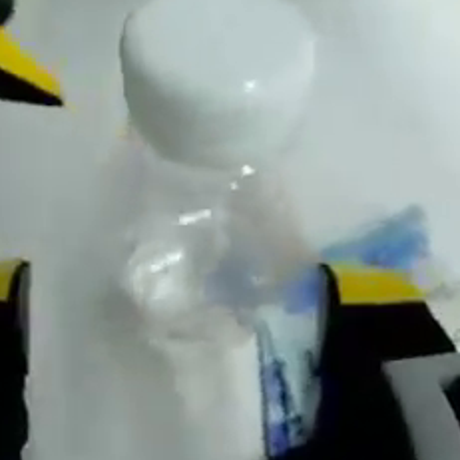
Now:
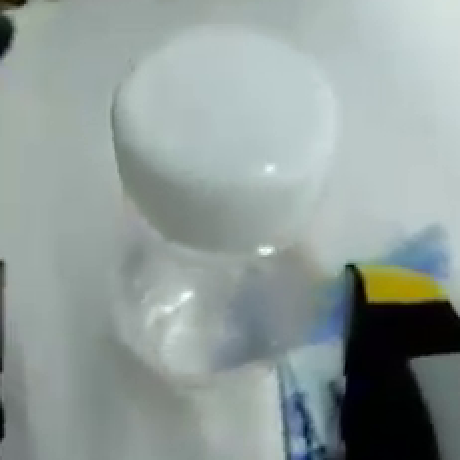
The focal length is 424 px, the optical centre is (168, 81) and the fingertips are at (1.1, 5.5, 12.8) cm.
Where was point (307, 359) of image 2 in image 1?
[286, 329]
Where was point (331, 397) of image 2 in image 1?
[308, 365]
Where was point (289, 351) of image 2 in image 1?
[269, 315]
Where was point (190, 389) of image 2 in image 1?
[174, 347]
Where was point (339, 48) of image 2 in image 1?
[332, 36]
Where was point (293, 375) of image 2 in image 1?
[272, 343]
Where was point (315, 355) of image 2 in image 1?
[293, 325]
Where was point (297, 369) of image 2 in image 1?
[277, 339]
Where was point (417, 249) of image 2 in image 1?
[396, 229]
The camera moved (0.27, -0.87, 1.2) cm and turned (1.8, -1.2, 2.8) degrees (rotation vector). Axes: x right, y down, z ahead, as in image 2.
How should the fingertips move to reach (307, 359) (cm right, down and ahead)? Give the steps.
Match in image 1: (286, 329)
Lens distortion: too large to triangulate
Depth by eye ≈ 15.9 cm
Right of the camera ≈ 6.5 cm
Down from the camera ≈ 13.0 cm
From the fingertips = (right, down, depth) - fingertips = (6.5, 13.0, 15.9) - (1.1, 5.5, 12.8) = (5.4, 7.5, 3.1) cm
Would the fingertips close on that exact spot? no
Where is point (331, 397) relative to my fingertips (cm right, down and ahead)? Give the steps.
Match in image 1: (308, 365)
Lens distortion: too large to triangulate
Depth by eye ≈ 14.4 cm
Right of the camera ≈ 7.5 cm
Down from the camera ≈ 14.6 cm
From the fingertips = (right, down, depth) - fingertips = (7.5, 14.6, 14.4) - (1.1, 5.5, 12.8) = (6.4, 9.1, 1.6) cm
Would the fingertips close on that exact spot? no
